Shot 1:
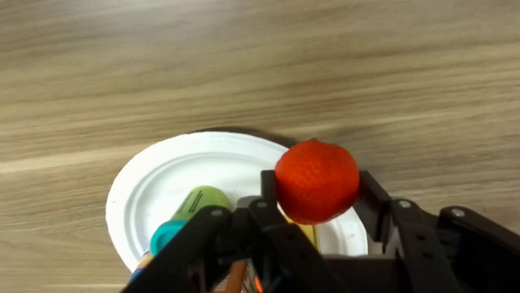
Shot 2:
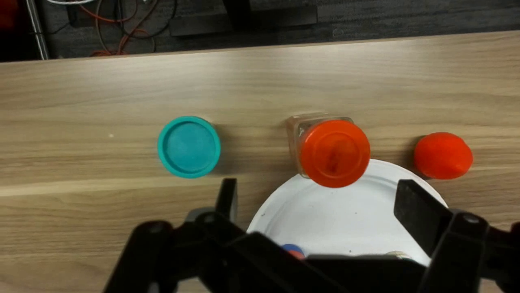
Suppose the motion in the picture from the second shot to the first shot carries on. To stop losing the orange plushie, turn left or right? left
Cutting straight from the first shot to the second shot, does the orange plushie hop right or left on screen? right
